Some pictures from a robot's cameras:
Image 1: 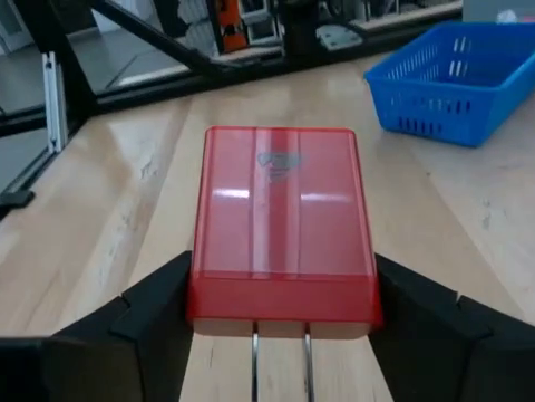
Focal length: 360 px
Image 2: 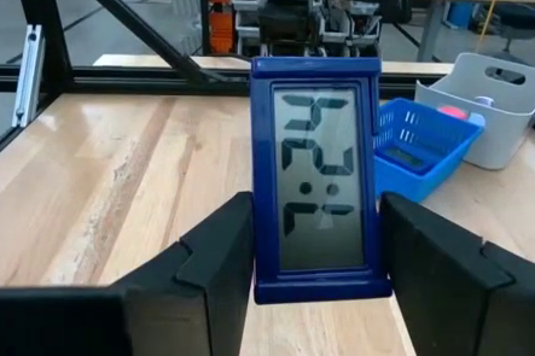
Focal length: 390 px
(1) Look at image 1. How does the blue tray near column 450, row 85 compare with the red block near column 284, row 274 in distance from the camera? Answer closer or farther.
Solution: farther
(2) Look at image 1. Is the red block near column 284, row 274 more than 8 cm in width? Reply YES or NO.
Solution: NO
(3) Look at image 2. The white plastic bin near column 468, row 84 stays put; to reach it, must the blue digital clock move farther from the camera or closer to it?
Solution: farther
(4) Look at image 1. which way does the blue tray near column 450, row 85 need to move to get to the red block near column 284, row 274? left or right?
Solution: left
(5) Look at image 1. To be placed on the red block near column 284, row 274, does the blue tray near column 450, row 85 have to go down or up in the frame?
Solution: down
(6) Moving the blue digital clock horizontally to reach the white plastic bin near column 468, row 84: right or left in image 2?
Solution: right
